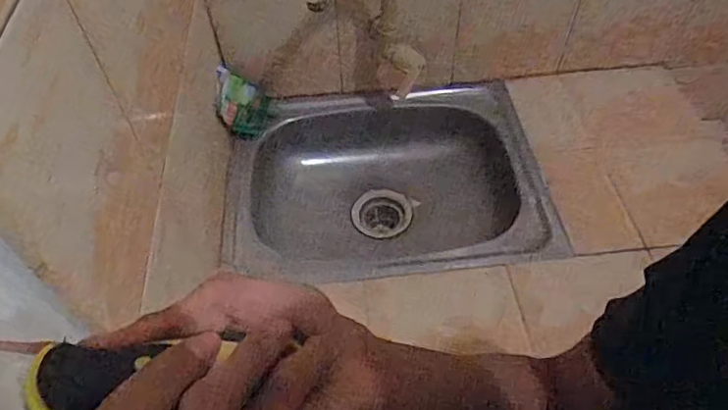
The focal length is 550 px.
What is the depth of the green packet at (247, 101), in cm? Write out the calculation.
Endpoints: (220, 64), (255, 136)
Physical span ≈ 13.5 cm
Apparent span = √((255 − 220)² + (136 − 64)²) = 80 px
Depth = focal length × physical span ÷ apparent span = 550 × 13.5 ÷ 80 = 92.8 cm
